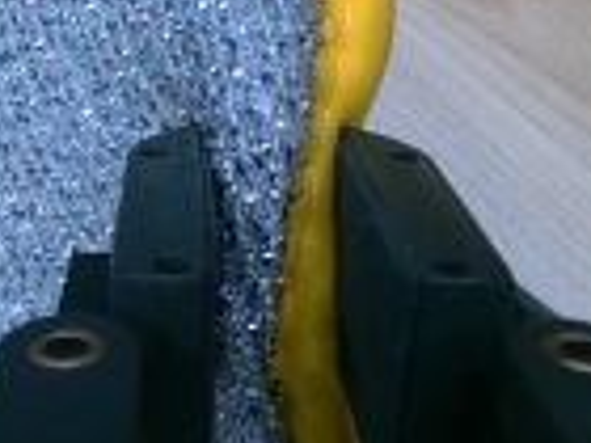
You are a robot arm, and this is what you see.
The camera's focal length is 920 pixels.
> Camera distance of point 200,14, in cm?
9.2
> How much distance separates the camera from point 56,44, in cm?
9.7
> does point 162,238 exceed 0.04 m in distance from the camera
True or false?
True
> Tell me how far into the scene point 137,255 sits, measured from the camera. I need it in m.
0.075
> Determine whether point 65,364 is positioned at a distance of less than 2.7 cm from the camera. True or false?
False
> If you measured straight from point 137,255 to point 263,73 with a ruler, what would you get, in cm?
2.5
